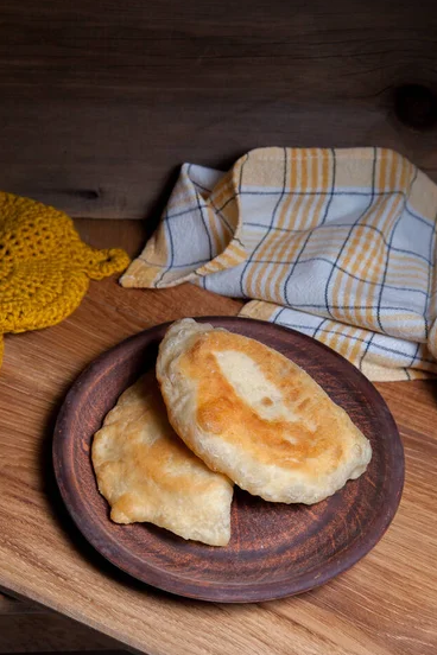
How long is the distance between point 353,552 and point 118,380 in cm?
25

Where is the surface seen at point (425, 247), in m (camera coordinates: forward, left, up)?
(0.94, -0.22, 0.08)

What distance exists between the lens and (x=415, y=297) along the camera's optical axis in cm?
87

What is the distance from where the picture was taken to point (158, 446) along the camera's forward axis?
687mm

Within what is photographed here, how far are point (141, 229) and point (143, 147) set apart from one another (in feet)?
0.32

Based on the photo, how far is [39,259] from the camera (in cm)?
87

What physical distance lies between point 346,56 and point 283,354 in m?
0.32

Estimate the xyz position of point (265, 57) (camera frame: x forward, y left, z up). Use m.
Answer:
(0.89, -0.05, 0.27)

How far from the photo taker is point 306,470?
2.15 ft

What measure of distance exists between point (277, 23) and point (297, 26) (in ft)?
0.07

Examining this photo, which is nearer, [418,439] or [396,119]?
[418,439]

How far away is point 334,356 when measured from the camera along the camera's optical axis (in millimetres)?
799

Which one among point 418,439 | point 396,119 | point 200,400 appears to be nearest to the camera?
point 200,400

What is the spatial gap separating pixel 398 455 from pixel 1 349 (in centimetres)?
37

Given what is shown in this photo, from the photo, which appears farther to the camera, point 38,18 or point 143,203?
point 143,203

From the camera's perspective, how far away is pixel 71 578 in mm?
670

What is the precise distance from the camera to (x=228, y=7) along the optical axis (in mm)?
851

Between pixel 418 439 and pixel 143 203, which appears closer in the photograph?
pixel 418 439

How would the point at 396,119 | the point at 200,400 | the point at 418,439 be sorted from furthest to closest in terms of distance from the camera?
1. the point at 396,119
2. the point at 418,439
3. the point at 200,400

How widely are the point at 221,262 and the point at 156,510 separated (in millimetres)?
314

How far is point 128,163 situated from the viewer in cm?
97

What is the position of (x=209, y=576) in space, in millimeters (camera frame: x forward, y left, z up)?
(653, 7, -183)

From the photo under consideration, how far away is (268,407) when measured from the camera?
2.27 feet
